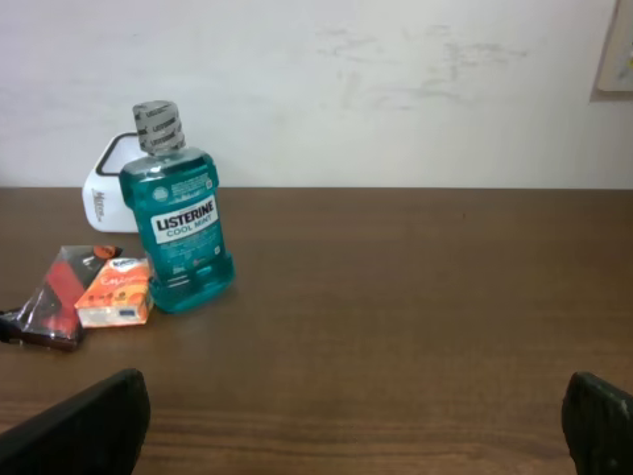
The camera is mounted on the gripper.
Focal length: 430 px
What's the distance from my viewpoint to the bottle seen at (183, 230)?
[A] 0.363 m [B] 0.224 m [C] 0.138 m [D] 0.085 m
[A] 0.363 m
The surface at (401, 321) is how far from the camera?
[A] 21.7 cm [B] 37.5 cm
[B] 37.5 cm
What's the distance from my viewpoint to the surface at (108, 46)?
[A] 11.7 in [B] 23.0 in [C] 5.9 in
[B] 23.0 in
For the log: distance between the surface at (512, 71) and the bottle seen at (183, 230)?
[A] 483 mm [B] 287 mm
[A] 483 mm
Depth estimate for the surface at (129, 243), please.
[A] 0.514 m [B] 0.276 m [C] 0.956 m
[A] 0.514 m
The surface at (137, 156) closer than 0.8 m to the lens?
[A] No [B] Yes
[B] Yes
